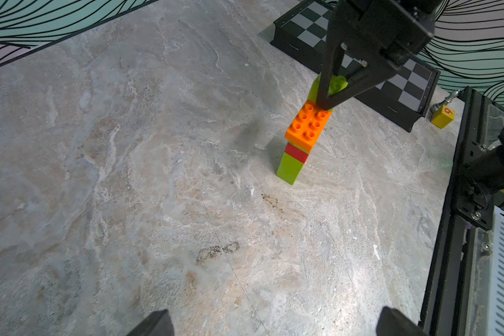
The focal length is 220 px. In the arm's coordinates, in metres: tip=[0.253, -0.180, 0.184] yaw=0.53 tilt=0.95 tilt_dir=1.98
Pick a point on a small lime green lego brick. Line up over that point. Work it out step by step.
Small lime green lego brick: at (289, 168)
Where the gripper would land: (248, 316)
Gap right in the picture ≈ 0.049 m
Gap up in the picture ≈ 0.176 m
Picture right, in the arm's axes = (cos(yaw), sin(yaw)) = (cos(0.53), sin(0.53)) = (0.863, 0.506)
Picture up, in the arm's axes = (-sin(yaw), cos(yaw)) = (-0.506, 0.863)
Move = gap right × picture right + gap up × picture up = 0.049 × (0.863, 0.506) + 0.176 × (-0.506, 0.863) = (-0.047, 0.177) m
Target = tip + move = (0.253, -0.180) + (-0.047, 0.177) = (0.206, -0.003) m
Distance to move = √((-0.047)² + 0.177²) = 0.183 m
Lined up already (within 0.02 m)? 0.183 ≥ 0.02, so no
